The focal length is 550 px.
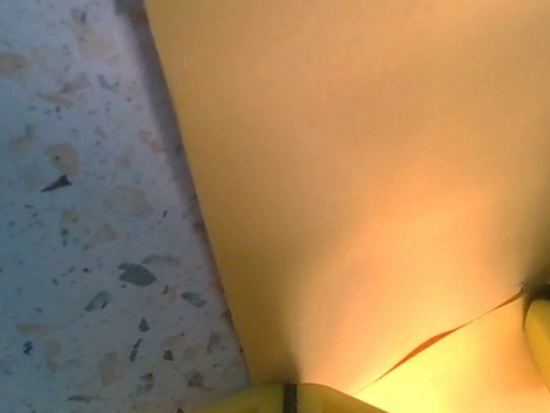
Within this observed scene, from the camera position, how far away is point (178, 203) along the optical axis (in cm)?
7.1

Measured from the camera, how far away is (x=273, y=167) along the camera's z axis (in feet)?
0.241

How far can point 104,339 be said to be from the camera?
0.242 feet

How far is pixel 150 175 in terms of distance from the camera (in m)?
0.068

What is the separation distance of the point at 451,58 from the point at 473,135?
0.014 metres

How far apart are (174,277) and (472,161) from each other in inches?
2.00

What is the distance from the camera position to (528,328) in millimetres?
110

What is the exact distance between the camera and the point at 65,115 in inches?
2.39

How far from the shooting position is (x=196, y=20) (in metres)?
0.062

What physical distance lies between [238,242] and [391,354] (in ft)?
0.136

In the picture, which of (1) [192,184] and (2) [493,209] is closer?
(1) [192,184]

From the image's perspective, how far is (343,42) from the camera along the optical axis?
0.070 m

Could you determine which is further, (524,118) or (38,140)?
(524,118)

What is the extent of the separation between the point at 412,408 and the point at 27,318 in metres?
0.076

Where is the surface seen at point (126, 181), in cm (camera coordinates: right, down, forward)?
(-1.8, -0.3, 6.7)

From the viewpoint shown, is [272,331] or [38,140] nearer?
[38,140]

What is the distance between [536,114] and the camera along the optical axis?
9.1 cm

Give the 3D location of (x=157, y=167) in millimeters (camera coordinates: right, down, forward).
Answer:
(-14, -5, 68)

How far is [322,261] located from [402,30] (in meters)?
0.035

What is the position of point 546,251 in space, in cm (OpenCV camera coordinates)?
(5.4, 0.9, 10.6)
